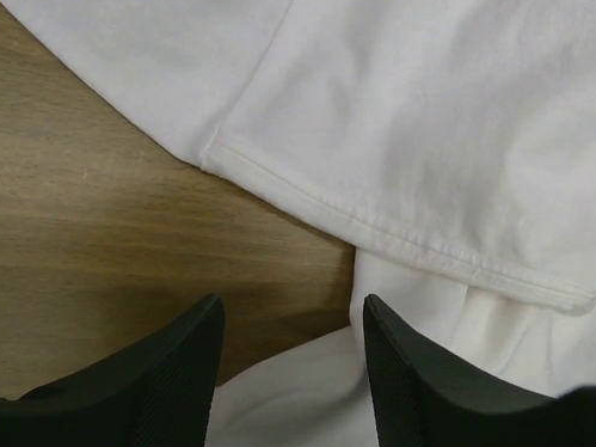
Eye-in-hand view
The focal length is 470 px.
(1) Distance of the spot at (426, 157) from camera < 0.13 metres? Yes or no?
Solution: No.
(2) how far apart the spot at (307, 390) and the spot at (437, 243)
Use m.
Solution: About 0.072 metres.
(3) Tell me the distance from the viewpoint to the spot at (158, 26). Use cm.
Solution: About 16.3 centimetres.
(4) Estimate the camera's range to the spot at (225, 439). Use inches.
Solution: About 5.9 inches.
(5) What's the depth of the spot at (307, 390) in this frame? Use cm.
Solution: About 15.8 centimetres.
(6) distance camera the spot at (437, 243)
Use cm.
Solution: About 17.4 centimetres.
